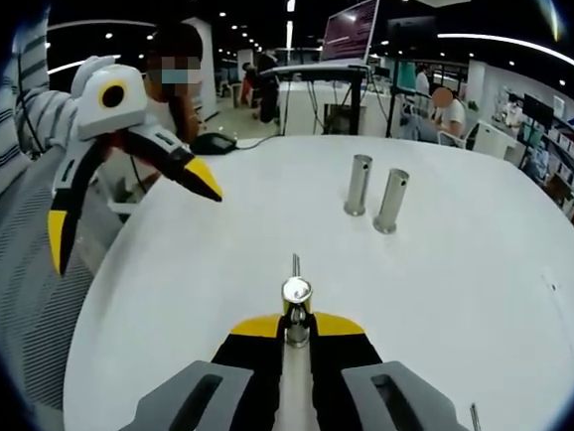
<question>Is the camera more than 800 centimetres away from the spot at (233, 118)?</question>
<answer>No.</answer>
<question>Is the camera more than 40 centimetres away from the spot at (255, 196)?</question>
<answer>No.</answer>
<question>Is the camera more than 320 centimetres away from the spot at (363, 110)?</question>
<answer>No.</answer>
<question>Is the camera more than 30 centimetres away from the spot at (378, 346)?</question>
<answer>No.</answer>
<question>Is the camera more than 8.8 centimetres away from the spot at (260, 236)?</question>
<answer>Yes.</answer>
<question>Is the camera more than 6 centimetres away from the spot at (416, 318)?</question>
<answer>Yes.</answer>
